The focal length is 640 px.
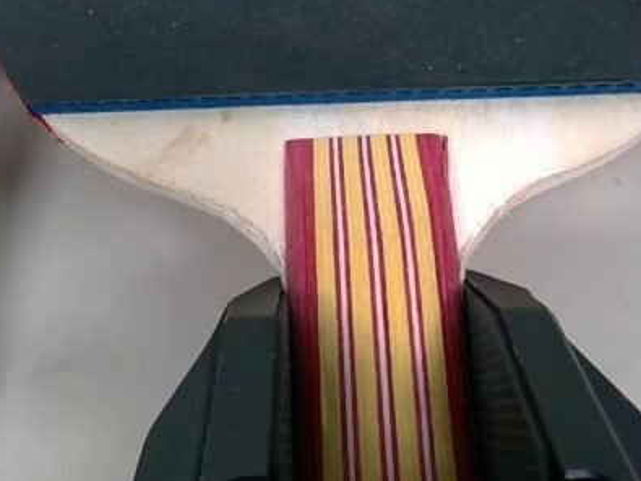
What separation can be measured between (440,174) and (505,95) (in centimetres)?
2.1

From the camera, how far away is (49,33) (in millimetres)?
105

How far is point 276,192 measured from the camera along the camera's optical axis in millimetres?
99

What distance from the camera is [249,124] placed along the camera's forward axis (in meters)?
0.103

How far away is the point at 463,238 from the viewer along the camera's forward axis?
0.094 metres

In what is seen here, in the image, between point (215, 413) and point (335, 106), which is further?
point (335, 106)

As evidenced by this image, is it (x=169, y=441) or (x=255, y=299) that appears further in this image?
(x=255, y=299)

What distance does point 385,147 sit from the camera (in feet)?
0.324

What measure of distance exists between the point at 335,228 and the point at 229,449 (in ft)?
0.125

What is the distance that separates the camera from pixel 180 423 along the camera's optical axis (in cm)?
6.6

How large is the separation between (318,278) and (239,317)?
0.55 inches

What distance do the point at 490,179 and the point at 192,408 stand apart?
2.28 inches

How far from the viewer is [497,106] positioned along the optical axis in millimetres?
104

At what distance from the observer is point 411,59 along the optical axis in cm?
10.5

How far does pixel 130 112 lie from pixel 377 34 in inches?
1.67

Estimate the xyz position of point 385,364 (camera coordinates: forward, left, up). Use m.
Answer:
(0.081, -0.008, -0.016)

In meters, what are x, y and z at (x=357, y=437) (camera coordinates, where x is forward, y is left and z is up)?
(0.078, -0.005, -0.024)

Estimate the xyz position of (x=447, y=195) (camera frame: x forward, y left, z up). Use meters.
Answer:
(0.094, -0.019, 0.007)

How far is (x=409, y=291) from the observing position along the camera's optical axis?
3.36 inches
